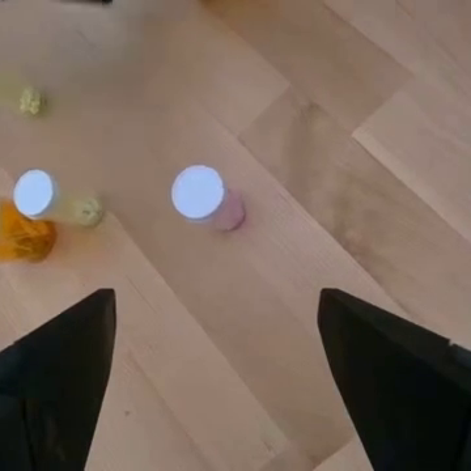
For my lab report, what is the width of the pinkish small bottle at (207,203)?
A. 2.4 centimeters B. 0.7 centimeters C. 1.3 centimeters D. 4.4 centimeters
A. 2.4 centimeters
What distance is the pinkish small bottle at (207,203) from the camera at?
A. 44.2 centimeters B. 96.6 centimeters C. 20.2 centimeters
C. 20.2 centimeters
